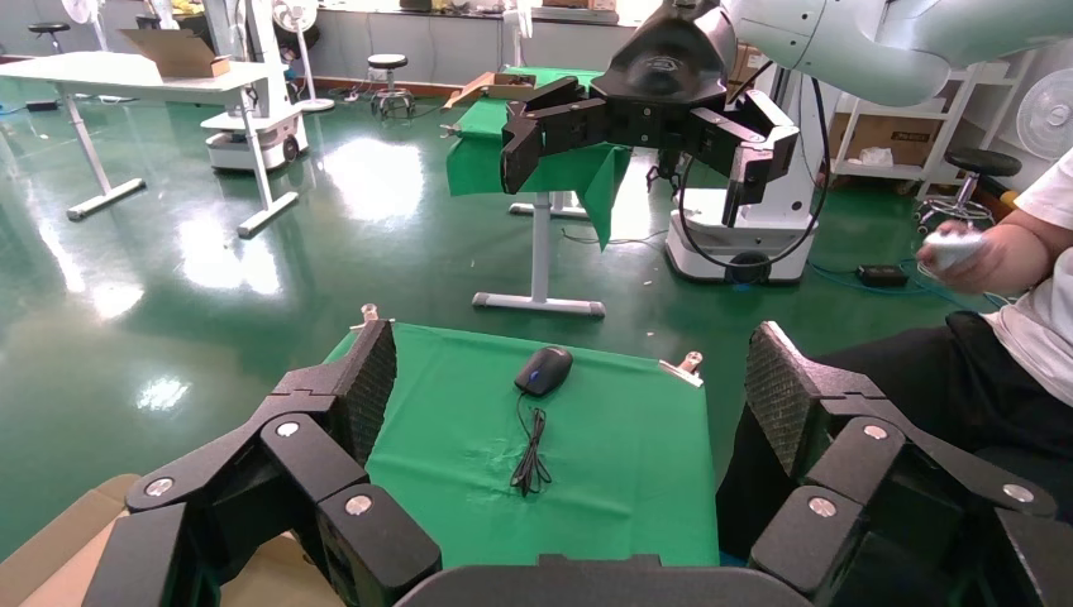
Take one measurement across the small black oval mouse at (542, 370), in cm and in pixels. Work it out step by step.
Real size ≈ 6.1 cm
Opposite edges: (528, 359), (560, 384)
Apparent size = √((560 − 528)² + (384 − 359)²) = 41 px
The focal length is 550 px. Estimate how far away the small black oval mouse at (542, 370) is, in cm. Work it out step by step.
Distance = focal length × real size ÷ apparent size = 550 × 6.1 ÷ 41 = 81.8 cm
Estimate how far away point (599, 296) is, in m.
2.483
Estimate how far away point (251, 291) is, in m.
2.527
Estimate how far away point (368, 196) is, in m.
3.487
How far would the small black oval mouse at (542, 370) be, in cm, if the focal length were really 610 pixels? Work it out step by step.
Distance = focal length × real size ÷ apparent size = 610 × 6.1 ÷ 41 = 90.8 cm
